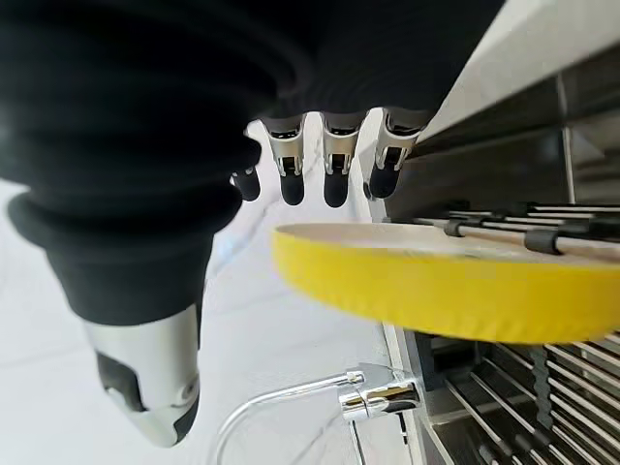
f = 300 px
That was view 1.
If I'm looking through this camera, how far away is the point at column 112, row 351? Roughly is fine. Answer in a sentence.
The point at column 112, row 351 has a depth from the camera of 6 centimeters.

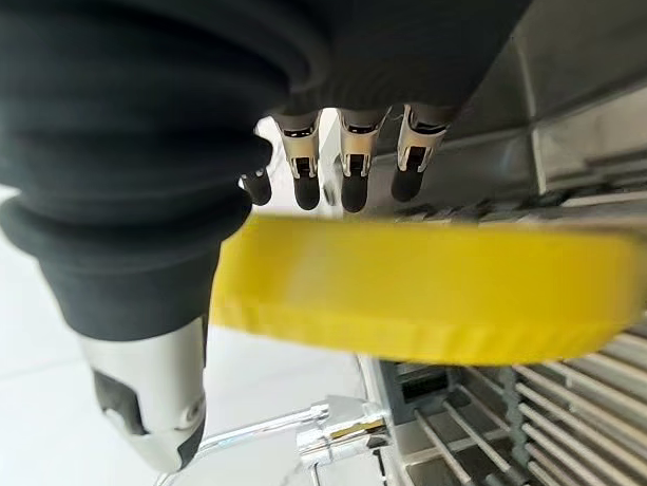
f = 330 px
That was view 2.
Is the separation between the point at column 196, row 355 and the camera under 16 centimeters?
yep

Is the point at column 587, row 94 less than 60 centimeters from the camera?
yep

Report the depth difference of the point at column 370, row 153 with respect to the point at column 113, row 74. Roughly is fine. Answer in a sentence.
Along the viewing axis, the point at column 370, row 153 lies beyond the point at column 113, row 74 by 13 centimeters.

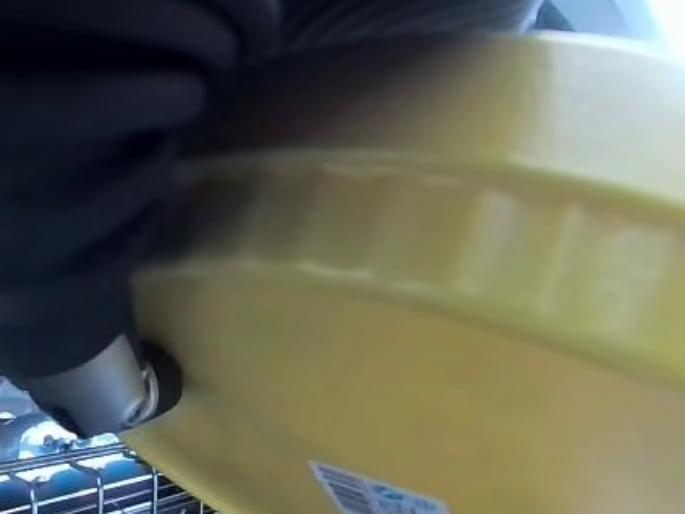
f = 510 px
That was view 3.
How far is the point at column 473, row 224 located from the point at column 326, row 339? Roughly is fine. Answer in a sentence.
The vector from the point at column 473, row 224 to the point at column 326, row 339 has a length of 3 centimeters.

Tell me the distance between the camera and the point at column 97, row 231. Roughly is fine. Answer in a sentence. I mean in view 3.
The point at column 97, row 231 appears at a camera distance of 6 centimeters.

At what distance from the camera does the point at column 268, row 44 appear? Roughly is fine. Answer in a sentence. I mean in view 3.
From the lens, the point at column 268, row 44 is about 7 centimeters away.

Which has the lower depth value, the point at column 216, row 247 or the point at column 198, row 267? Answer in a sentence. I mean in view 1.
When the point at column 216, row 247 and the point at column 198, row 267 are compared by distance to the camera, the closer is the point at column 198, row 267.

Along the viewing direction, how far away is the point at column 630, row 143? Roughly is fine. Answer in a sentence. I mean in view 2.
The image puts the point at column 630, row 143 at a depth of 27 centimeters.

